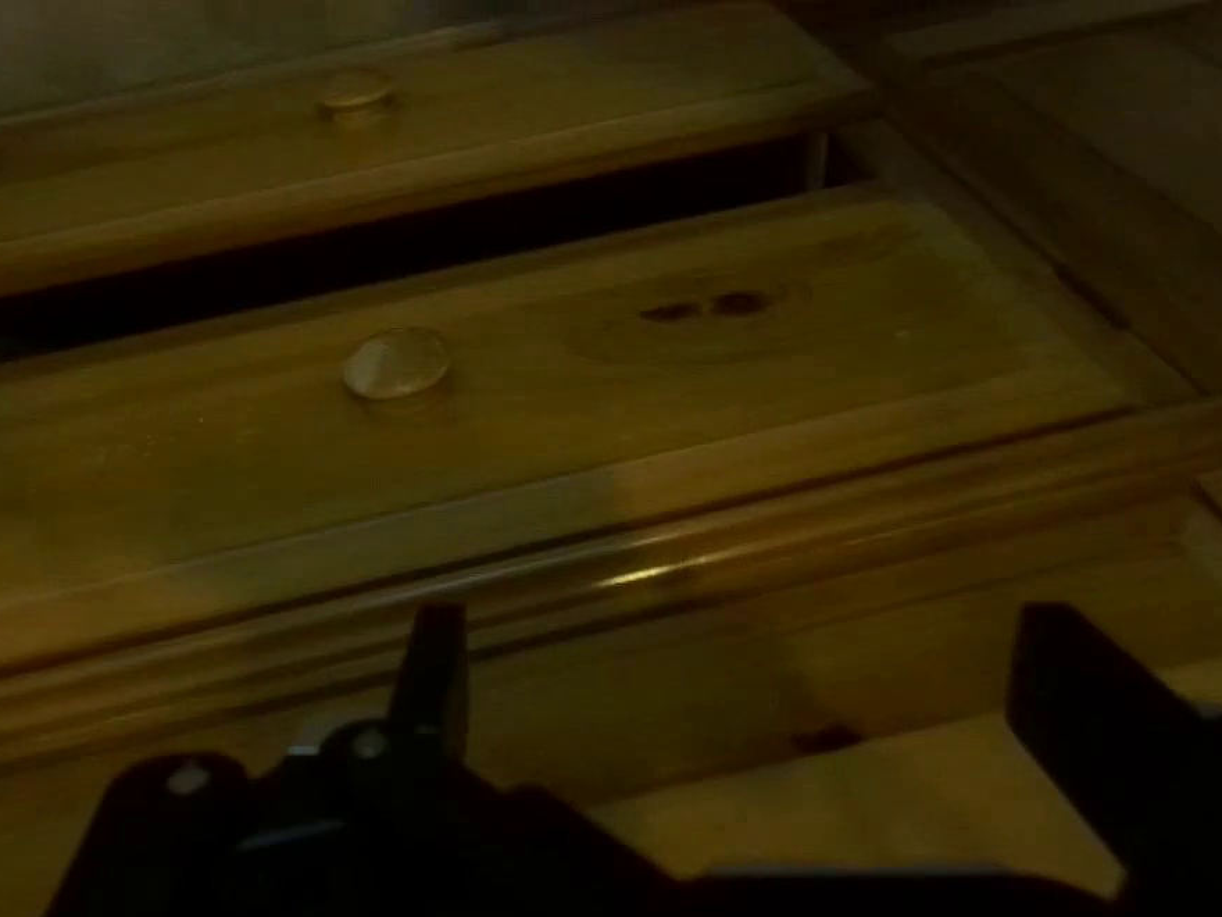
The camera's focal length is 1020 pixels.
<question>To spot the round knob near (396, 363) near the end of an edge-to-edge sweep of the photo, should the sweep begin at the left or right edge?</question>
<answer>right</answer>
<question>Suppose you trimmed away the left half of the picture. Would most of the round knob remain?</question>
<answer>no</answer>
